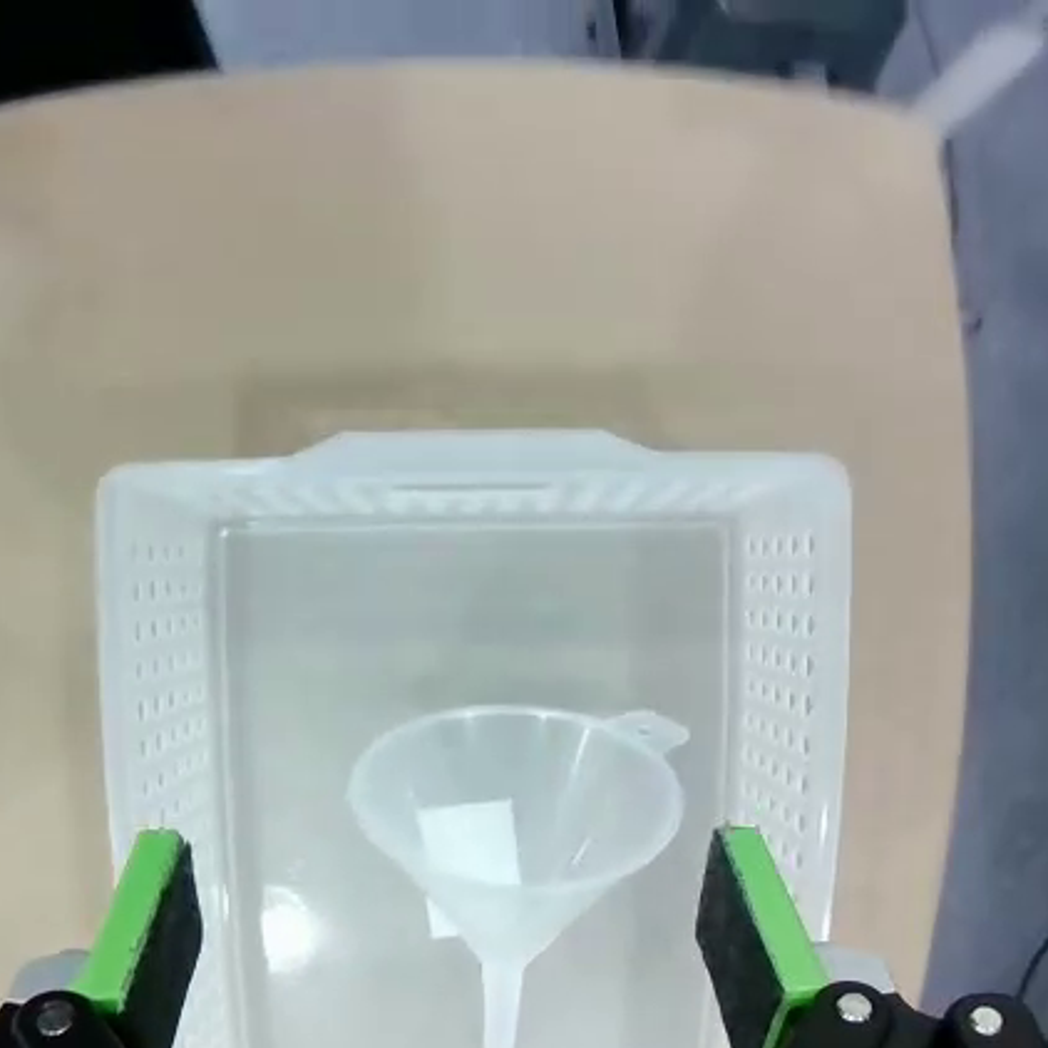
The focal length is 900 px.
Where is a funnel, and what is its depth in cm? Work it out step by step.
Pixel: (512, 813)
Endpoints: (366, 750), (592, 903)
Span in pixels = sqrt((592 - 366)^2 + (903 - 750)^2) = 273 px
Real span: about 9.9 cm
Depth = focal length * real span / span in pixels = 900 * 9.9 / 273 = 32.6 cm
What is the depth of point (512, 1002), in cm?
32.3
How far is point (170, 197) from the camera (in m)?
0.323
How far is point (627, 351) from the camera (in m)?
0.316
